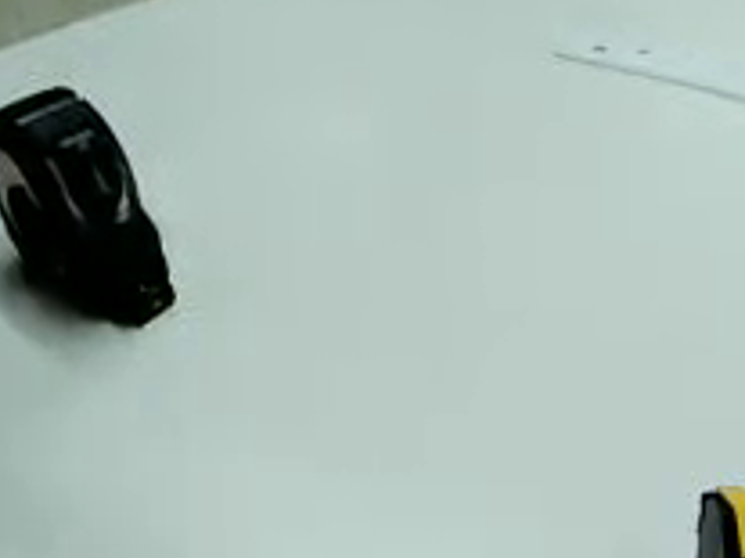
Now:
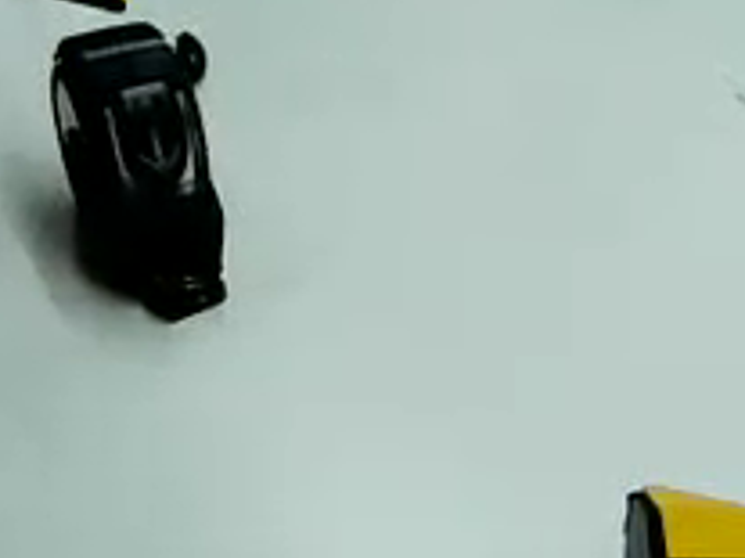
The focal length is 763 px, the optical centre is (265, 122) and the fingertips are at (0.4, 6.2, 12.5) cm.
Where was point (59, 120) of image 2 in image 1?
out of view
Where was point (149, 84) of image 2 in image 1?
[81, 132]
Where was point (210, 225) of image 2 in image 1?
[151, 242]
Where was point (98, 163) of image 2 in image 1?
[49, 207]
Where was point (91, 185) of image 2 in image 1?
[41, 229]
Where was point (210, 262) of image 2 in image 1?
[159, 271]
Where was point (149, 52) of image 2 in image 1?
[70, 108]
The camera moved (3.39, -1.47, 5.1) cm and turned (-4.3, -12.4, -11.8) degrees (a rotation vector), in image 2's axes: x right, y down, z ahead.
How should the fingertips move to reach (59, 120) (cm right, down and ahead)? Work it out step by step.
In image 1: out of view, so can't triangulate
Estimated depth ≈ 30.6 cm
Right of the camera ≈ -8.5 cm
Down from the camera ≈ -0.1 cm
Offset = (right, down, depth) − fingertips = (-8.5, -0.1, 30.6) − (0.4, 6.2, 12.5) = (-8.9, -6.3, 18.1) cm
If I closed now, would that point be between the fingertips? no
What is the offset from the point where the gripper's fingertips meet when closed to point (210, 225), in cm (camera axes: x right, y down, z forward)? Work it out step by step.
In image 1: (151, 242)
Lens distortion: small
Without the rotation = (151, 242) rotated by (4.3, 12.4, 11.8) degrees = (300, 175)
Disparity in x = 300 − 210 = 90 px
Pixels from centre = 300 − 265 = 35 px
Depth = (focal length × move right − pixels from centre × move ahead) / disparity = (763 × 3.39 − 35 × 5.1) / 90 = (2586.57 − 178.5) / 90 = 2408.07 / 90 = 26.8 cm
Right of the camera = (x − centre x) × depth / focal length = (210 − 265) × 26.8 / 763 = -1.9 cm
Down from the camera = (y − centre y) × depth / focal length = (225 − 122) × 26.8 / 763 = 3.6 cm
Offset = (right, down, depth) − fingertips = (-1.9, 3.6, 26.8) − (0.4, 6.2, 12.5) = (-2.3, -2.6, 14.3) cm
If I closed now, would that point be between the fingertips? no
